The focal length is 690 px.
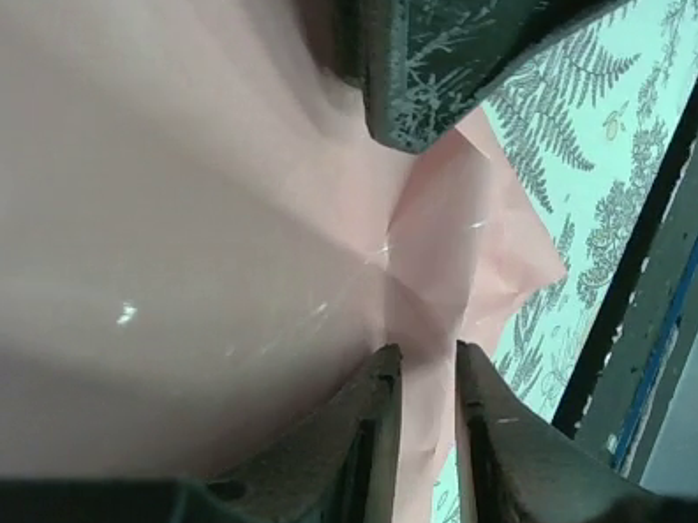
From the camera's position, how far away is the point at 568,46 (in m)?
0.190

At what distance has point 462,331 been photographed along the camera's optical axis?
17.9cm

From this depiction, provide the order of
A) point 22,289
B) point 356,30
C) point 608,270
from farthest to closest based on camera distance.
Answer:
point 608,270
point 356,30
point 22,289

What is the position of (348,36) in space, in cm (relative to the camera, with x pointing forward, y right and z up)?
(12.2, 0.0, 3.9)

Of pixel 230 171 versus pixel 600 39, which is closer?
pixel 230 171

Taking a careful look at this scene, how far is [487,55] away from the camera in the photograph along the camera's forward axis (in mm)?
111

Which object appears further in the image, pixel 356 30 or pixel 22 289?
pixel 356 30

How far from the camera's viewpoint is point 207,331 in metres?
0.124

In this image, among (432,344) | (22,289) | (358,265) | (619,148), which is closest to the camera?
(22,289)

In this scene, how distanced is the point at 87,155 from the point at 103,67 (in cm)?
1.2

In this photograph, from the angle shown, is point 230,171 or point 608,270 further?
point 608,270

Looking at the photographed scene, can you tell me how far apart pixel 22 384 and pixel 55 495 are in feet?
0.246

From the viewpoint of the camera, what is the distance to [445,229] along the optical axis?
6.37 inches

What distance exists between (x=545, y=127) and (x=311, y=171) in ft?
0.295

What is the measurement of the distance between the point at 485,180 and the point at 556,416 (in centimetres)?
13.2

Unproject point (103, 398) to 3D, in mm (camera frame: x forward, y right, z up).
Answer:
(113, -38, -22)

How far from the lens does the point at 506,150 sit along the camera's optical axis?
18.0 centimetres

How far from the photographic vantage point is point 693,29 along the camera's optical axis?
25.7 cm

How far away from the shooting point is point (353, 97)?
0.444 feet

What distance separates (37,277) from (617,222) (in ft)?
0.684

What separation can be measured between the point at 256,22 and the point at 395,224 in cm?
5.5

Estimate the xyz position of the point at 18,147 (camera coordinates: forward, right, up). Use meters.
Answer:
(0.094, -0.042, 0.015)

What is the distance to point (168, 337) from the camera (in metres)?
0.119
